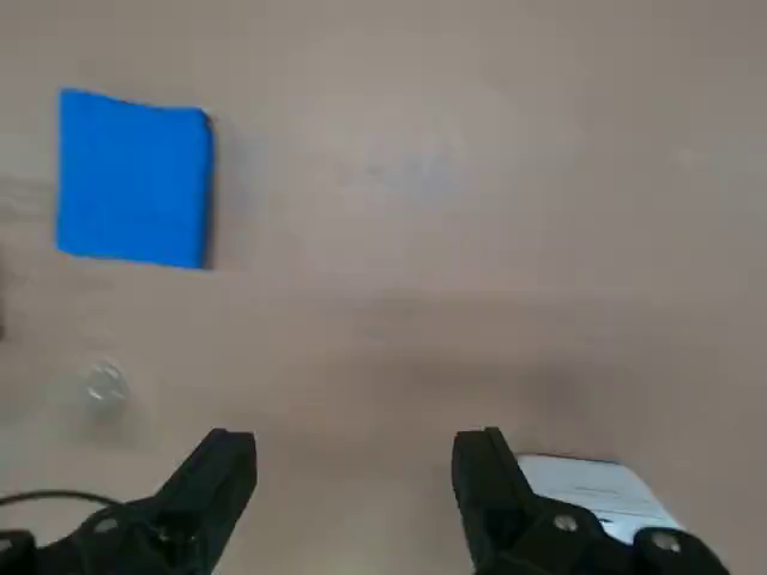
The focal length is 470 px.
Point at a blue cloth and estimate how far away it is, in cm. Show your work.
Pixel: (137, 162)
Edge pixels: (125, 258), (138, 105)
Size in the image = √((138 − 125)² + (258 − 105)²) = 154 px
Real size ≈ 17.7 cm
Distance = focal length × real size / size in the image = 470 × 17.7 / 154 = 54.0 cm
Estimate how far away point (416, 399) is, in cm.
57.1
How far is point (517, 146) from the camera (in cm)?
51.6
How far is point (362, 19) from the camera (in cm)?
51.2
